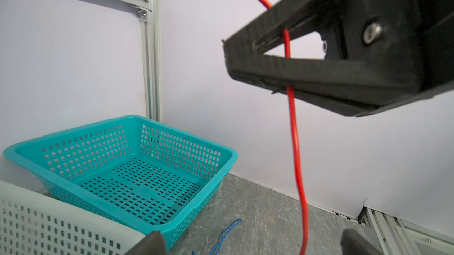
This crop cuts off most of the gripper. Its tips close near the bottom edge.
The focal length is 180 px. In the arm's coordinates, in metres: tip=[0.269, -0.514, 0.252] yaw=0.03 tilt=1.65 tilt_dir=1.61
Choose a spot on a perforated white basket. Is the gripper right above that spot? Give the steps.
Perforated white basket: pixel (55, 244)
Spot straight below the gripper: below the picture
Gap right in the picture ≈ -0.230 m
Gap up in the picture ≈ 0.105 m
Picture right, in the arm's axes = (cos(yaw), sin(yaw)) = (cos(0.03), sin(0.03)) = (1.000, 0.030)
Picture up, in the arm's axes = (-sin(yaw), cos(yaw)) = (-0.030, 1.000)
Move = gap right × picture right + gap up × picture up = -0.230 × (1.000, 0.030) + 0.105 × (-0.030, 1.000) = (-0.233, 0.098) m
Goal = tip + move = (0.269, -0.514) + (-0.233, 0.098) = (0.036, -0.416) m
Distance to move = √((-0.233)² + 0.098²) = 0.253 m
Lined up (within 0.02 m)? 0.253 ≥ 0.02, so no
